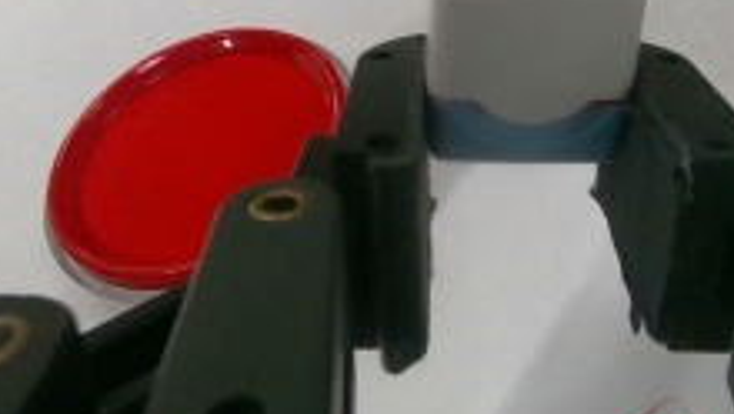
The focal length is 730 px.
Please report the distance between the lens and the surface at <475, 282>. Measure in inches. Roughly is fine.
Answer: 6
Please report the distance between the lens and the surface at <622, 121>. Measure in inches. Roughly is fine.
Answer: 3
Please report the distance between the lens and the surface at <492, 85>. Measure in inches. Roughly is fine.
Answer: 4
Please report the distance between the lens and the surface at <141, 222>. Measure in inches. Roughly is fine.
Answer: 7
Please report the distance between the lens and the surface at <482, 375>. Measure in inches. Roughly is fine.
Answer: 6
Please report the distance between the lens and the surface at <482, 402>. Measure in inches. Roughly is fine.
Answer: 6
